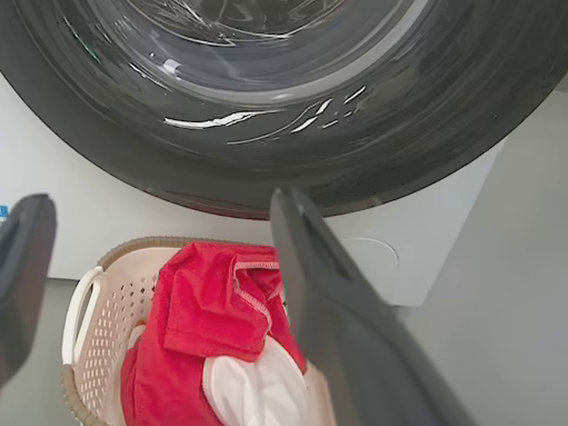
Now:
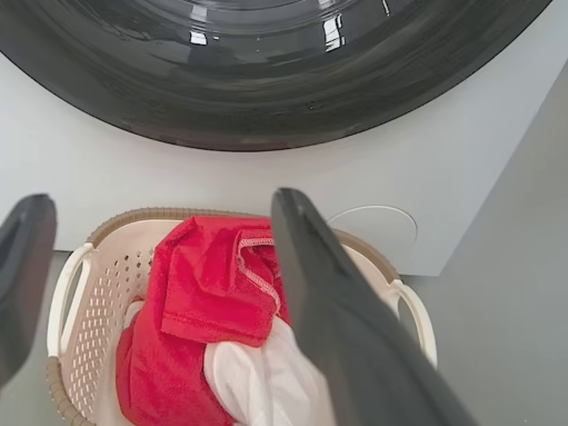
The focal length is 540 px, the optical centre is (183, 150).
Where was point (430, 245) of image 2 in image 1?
[412, 275]
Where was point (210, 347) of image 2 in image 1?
[208, 361]
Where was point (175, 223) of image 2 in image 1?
[176, 249]
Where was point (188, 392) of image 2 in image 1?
[187, 403]
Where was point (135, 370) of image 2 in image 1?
[138, 385]
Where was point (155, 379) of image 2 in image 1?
[157, 391]
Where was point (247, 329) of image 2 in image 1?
[242, 345]
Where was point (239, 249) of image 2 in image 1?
[234, 271]
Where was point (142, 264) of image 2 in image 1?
[146, 290]
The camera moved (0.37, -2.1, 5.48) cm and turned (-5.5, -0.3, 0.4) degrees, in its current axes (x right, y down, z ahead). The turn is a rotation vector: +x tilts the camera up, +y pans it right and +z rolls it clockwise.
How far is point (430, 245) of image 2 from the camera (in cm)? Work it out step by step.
Match in image 1: (412, 275)
Lens distortion: small
Without the rotation = (412, 275) rotated by (5.5, 0.3, -0.4) degrees = (412, 220)
Shift in y = 220 - 245 = -25 px
Pixels from centre = 220 - 150 = 70 px
Depth = (focal length * move down - pixels from centre * move ahead) / shift = (540 * (-2.1) - 70 * 5.48) / (-25) = (-1134 - 383.6) / (-25) = -1517.6 / (-25) = 60.7 cm
